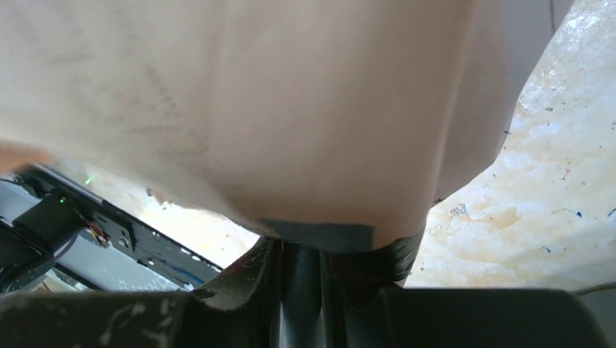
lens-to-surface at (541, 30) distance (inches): 5.4
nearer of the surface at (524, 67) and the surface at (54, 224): surface at (524, 67)
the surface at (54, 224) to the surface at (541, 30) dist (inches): 21.2
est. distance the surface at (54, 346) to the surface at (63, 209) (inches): 20.8
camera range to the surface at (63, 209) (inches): 18.0
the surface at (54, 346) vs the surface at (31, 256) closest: surface at (54, 346)
